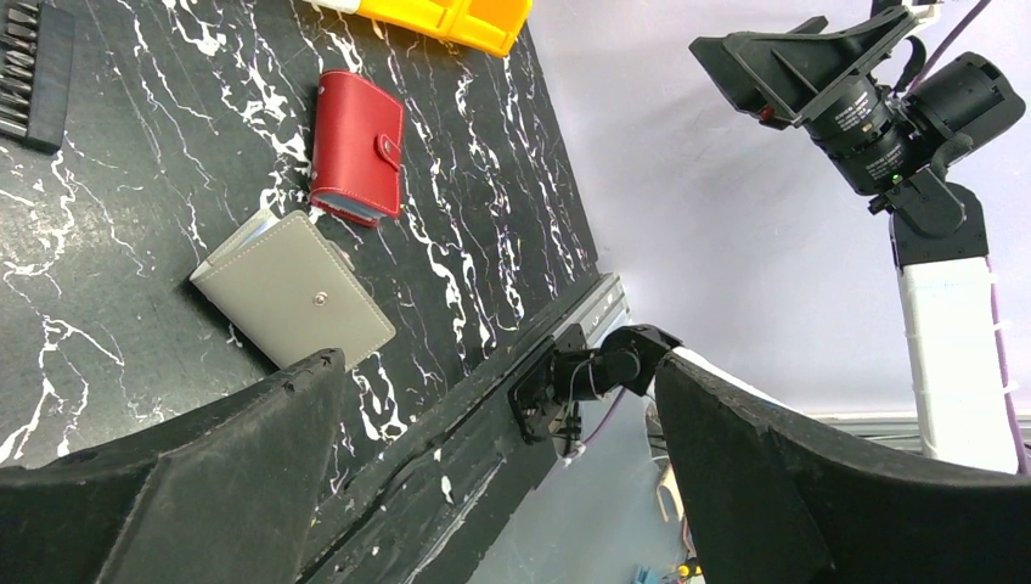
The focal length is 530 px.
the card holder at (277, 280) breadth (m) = 0.08
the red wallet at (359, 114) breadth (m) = 0.07
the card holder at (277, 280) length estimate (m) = 0.12
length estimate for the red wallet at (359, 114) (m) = 0.11
